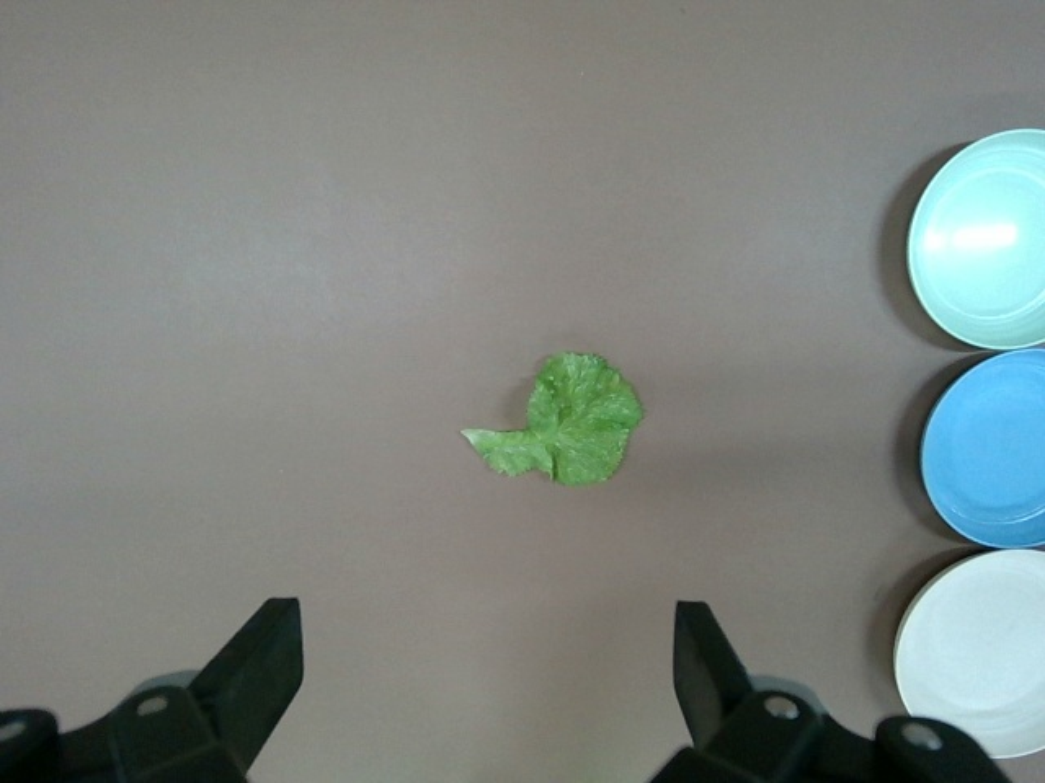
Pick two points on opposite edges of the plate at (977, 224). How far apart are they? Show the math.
Physical span ≈ 18.4 cm
Opposite edges: (976, 142), (976, 345)
Span in the image = 345 - 142 = 203 px
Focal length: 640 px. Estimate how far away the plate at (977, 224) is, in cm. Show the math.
Depth = focal length × physical span / span in the image = 640 × 18.4 / 203 = 58.0 cm
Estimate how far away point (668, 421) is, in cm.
61.9
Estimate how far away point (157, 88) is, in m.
0.565
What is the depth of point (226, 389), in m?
0.603
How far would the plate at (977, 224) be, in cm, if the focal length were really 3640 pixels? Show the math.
Depth = focal length × physical span / span in the image = 3640 × 18.4 / 203 = 329.9 cm
